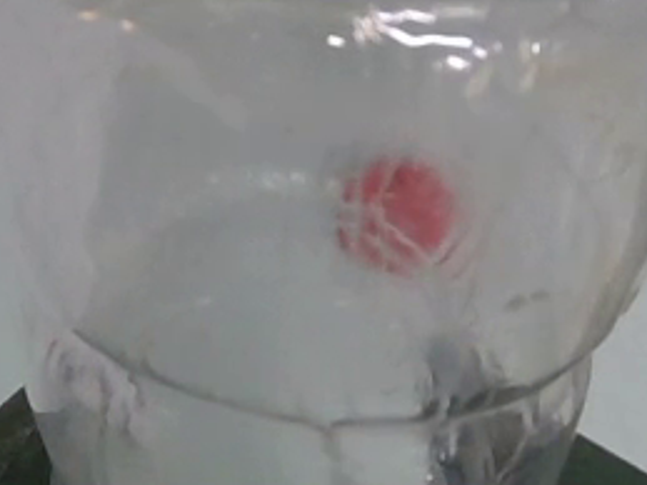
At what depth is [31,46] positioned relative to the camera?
0.338m

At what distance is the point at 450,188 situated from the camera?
301mm

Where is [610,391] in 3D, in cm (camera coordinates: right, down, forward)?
(8.1, 4.2, 27.9)

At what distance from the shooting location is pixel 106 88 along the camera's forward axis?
0.328m

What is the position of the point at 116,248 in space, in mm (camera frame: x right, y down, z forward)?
(-69, 2, 321)

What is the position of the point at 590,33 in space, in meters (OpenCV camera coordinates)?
(0.081, -0.063, 0.299)

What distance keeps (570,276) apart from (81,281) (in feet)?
0.519

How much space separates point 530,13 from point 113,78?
0.138 m

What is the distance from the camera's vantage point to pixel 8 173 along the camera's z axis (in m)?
0.334

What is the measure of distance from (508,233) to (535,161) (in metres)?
0.024

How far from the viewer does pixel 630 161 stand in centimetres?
29.4

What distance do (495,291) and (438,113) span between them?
2.26 inches

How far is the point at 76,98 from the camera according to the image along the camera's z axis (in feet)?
1.087

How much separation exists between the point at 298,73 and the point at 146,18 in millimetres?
57

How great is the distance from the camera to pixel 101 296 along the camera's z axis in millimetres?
321

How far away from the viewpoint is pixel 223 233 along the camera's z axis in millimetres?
308

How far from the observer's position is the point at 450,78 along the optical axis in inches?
11.97

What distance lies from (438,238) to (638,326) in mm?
63
